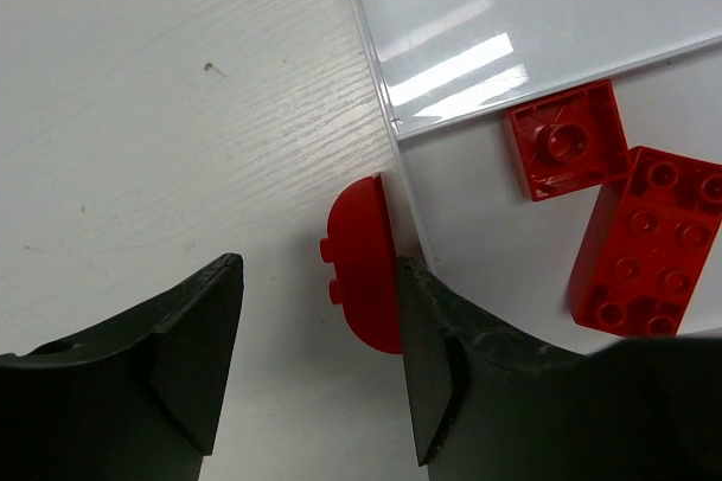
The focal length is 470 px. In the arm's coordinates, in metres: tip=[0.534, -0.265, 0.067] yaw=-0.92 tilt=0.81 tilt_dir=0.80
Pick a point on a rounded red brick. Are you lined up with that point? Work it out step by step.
Rounded red brick: pixel (366, 263)
Going straight down, the gripper lands at: (323, 259)
Gap right in the image ≈ 0.015 m
Gap up in the image ≈ 0.000 m
Image right, in the arm's axes = (cos(yaw), sin(yaw)) = (cos(-0.92), sin(-0.92)) = (0.606, -0.796)
Image up, in the arm's axes = (-sin(yaw), cos(yaw)) = (0.796, 0.606)
Move = gap right · image right + gap up · image up = 0.015 · (0.606, -0.796) + 0.000 · (0.796, 0.606) = (0.009, -0.012) m
Target = tip + move = (0.534, -0.265) + (0.009, -0.012) = (0.543, -0.277) m
Length of the move = √(0.009² + (-0.012)²) = 0.015 m
Lined up (within 0.02 m)? 0.015 < 0.02, so yes
